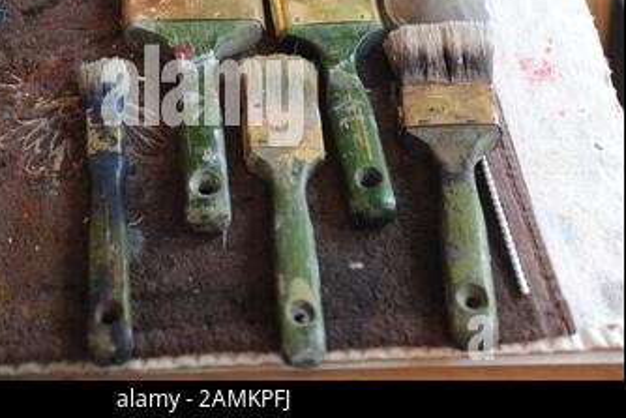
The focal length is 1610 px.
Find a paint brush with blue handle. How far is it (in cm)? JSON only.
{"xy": [107, 209], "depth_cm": 99.2}
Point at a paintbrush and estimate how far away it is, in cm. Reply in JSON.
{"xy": [458, 150], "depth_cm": 101.9}
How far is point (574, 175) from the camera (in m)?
1.057
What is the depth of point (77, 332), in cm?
97.0
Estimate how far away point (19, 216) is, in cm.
102.4
